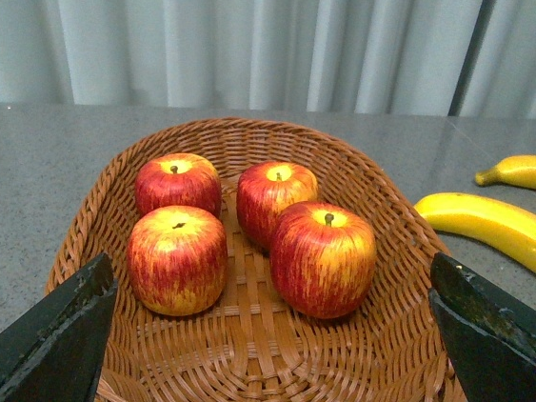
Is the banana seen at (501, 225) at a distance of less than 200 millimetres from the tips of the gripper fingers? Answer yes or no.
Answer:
no
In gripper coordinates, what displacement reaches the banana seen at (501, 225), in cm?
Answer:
right 22.7 centimetres, down 13.0 centimetres, forward 18.7 centimetres
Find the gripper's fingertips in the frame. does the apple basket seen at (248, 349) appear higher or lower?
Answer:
lower
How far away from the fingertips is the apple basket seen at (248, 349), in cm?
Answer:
15.9 centimetres
